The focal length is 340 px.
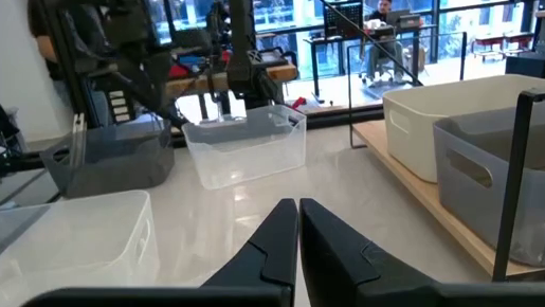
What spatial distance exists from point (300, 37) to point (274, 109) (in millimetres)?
2944

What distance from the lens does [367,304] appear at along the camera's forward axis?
0.186 ft

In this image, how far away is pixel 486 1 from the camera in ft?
11.294

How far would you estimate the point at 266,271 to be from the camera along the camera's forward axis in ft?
0.210

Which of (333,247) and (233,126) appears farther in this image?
(233,126)

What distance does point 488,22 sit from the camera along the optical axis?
3.509m

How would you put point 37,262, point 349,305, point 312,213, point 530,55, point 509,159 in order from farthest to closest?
1. point 530,55
2. point 37,262
3. point 509,159
4. point 312,213
5. point 349,305

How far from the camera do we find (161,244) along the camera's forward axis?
0.433 metres

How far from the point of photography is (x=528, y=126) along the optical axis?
219 mm

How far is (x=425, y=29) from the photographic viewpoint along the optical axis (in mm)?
3471

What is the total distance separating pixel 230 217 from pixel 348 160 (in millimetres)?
245

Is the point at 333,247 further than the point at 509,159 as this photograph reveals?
No

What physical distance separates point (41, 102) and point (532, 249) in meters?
3.619

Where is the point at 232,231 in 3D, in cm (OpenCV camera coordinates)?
(-5.1, 9.9, 43.8)

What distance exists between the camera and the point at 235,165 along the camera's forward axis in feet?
1.879

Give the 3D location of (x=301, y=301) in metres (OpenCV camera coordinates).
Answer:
(0.026, 0.135, 0.313)

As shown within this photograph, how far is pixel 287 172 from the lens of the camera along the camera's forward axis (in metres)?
0.591

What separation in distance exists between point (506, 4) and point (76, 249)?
430.2cm

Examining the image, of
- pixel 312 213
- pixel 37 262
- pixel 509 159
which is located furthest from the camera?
pixel 37 262

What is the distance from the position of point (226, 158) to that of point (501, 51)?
4047mm

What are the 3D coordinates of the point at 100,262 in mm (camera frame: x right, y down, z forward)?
(-208, 131, 413)

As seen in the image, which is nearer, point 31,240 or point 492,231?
point 492,231

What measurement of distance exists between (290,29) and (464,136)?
10.872ft
